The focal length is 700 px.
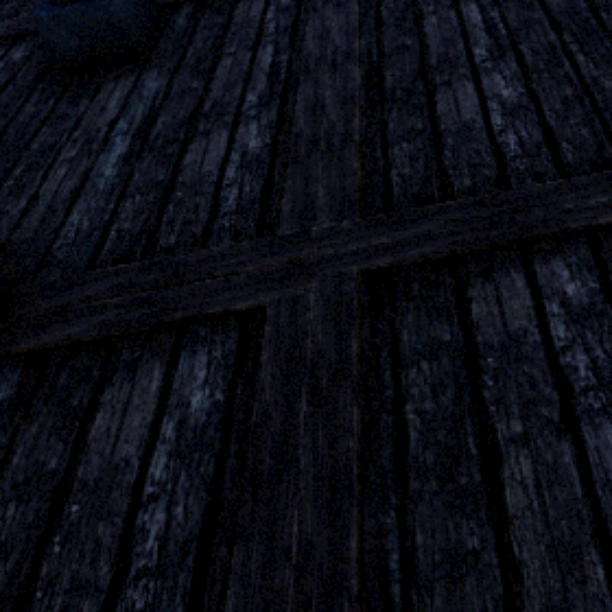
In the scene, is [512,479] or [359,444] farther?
[359,444]

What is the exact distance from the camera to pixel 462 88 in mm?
3049

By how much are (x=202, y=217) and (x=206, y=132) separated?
0.66 metres

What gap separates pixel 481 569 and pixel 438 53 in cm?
247

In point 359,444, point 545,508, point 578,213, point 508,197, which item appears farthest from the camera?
point 508,197

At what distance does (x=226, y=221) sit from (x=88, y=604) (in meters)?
1.37

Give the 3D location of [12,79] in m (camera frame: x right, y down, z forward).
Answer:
(-1.80, -1.43, 4.49)

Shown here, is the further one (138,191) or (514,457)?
(138,191)

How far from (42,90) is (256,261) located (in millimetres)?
2412

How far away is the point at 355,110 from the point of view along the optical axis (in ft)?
10.2

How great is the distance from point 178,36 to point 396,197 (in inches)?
94.3

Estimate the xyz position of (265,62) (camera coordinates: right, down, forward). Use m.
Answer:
(-0.23, -1.35, 3.76)

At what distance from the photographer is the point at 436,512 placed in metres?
1.84

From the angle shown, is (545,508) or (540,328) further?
(540,328)

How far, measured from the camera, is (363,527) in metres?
1.88

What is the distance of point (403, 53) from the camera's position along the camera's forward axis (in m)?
3.42

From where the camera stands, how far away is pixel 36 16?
4104 millimetres

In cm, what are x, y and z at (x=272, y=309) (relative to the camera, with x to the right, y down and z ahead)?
(-10, -1, 243)

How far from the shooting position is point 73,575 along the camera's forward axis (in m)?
2.07

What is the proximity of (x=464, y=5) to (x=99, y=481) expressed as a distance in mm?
2914

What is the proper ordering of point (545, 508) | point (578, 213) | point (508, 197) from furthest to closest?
1. point (508, 197)
2. point (578, 213)
3. point (545, 508)

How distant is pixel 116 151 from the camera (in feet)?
11.5

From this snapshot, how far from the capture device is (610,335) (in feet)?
6.49
